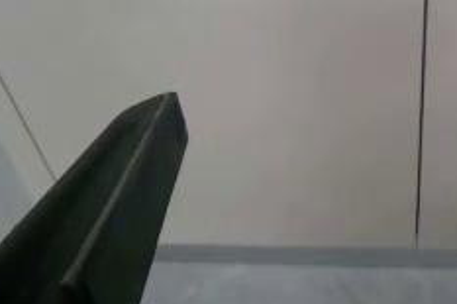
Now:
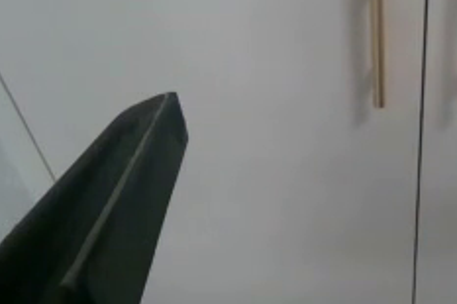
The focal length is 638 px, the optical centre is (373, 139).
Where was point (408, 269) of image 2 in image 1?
[413, 155]
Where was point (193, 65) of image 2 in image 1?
out of view
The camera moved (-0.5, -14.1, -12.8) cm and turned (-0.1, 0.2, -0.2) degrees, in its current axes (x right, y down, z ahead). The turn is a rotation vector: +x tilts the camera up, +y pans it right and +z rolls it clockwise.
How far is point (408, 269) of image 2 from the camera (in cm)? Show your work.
Match in image 1: (413, 155)
Lens distortion: small
Without the rotation = (413, 155) rotated by (0.1, -0.2, 0.2) degrees = (411, 154)
Shift in y = 154 - 269 = -115 px
Pixels from centre = 154 - 139 = 15 px
Depth = (focal length × move down - pixels from centre × move ahead) / shift = (638 × (-14.1) - 15 × (-12.8)) / (-115) = (-8995.8 - (-192)) / (-115) = -8803.8 / (-115) = 76.6 cm
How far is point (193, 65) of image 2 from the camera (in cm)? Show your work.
Match in image 1: out of view, so can't triangulate
Estimated depth ≈ 55.8 cm
